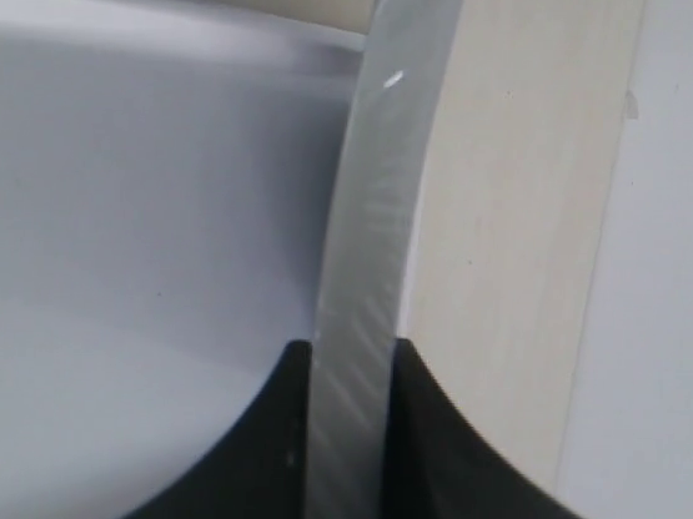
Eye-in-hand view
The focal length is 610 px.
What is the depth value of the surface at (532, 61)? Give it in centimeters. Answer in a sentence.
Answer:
The photo places the surface at (532, 61) at a depth of 36.5 cm.
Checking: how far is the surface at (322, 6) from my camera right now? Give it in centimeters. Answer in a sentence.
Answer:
Measured from the camera, the surface at (322, 6) is 25.1 cm away.
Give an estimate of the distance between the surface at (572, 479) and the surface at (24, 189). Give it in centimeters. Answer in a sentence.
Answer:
Going straight from the surface at (572, 479) to the surface at (24, 189) covers 50.0 cm.
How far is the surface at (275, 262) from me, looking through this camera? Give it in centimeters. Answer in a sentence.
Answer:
From the look of it, the surface at (275, 262) is 26.2 cm from the camera.
